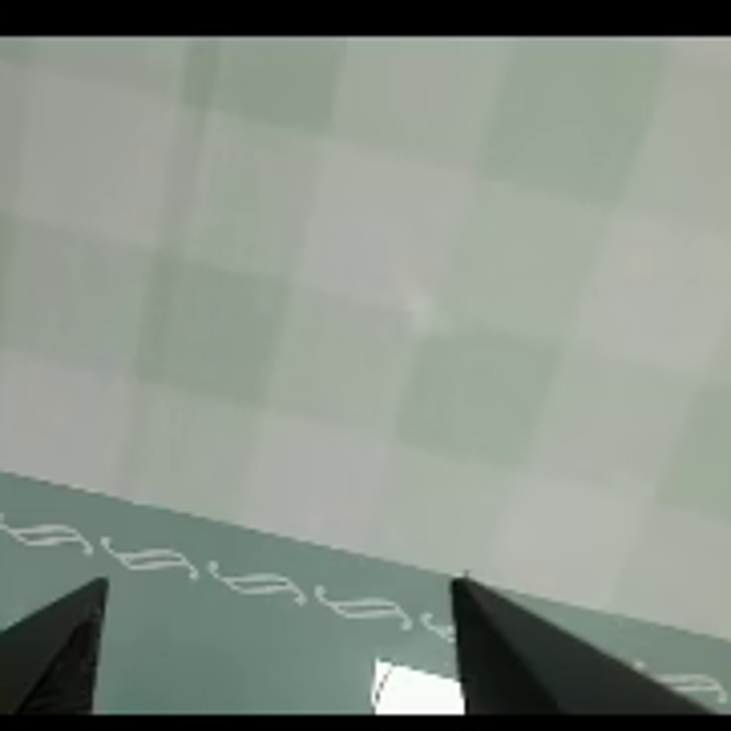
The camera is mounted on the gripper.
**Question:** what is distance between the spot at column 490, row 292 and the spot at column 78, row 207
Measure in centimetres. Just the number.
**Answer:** 11.7

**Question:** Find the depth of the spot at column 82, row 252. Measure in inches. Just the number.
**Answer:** 10.2

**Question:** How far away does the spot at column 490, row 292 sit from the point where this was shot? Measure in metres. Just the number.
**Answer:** 0.265

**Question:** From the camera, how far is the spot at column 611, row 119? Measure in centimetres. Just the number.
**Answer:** 25.0

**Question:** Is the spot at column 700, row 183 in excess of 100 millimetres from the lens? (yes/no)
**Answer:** yes

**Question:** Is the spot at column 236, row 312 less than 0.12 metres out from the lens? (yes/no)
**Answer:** no

